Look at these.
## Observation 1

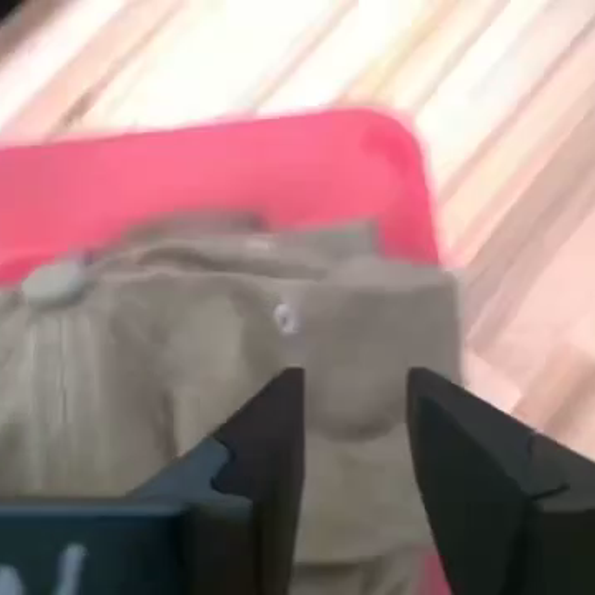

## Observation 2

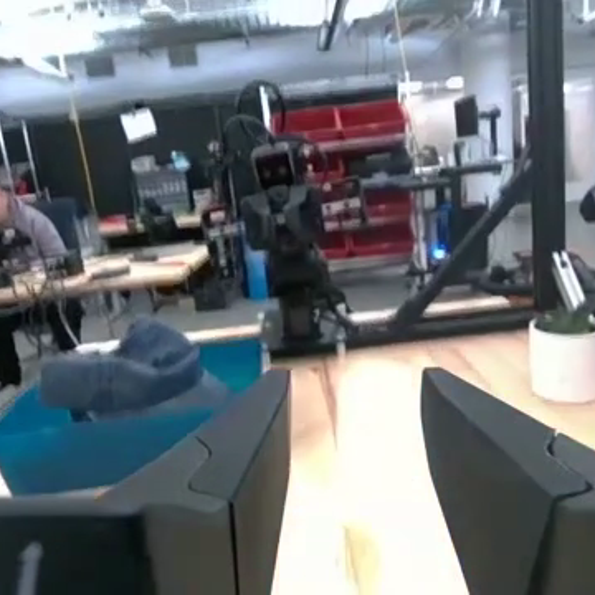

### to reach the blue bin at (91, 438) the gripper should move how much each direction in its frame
0.209m left / 0.224m down / 0.313m forward

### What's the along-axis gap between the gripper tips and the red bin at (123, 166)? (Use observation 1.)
0.149m

